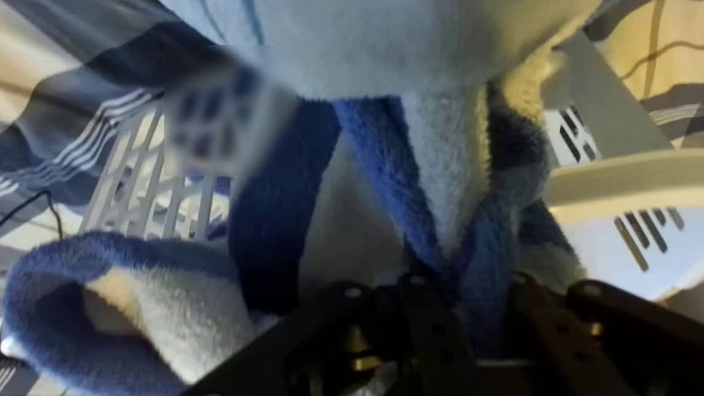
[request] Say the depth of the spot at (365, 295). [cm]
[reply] Its depth is about 11.9 centimeters.
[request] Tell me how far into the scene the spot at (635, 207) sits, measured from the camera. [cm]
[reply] Maybe 22.1 centimeters.
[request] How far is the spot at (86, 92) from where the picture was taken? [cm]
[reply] 44.4 centimeters from the camera.
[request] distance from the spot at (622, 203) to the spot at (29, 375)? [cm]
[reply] 118.9 centimeters
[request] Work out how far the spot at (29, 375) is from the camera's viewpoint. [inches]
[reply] Somewhere near 38.8 inches.
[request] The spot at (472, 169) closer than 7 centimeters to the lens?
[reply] no
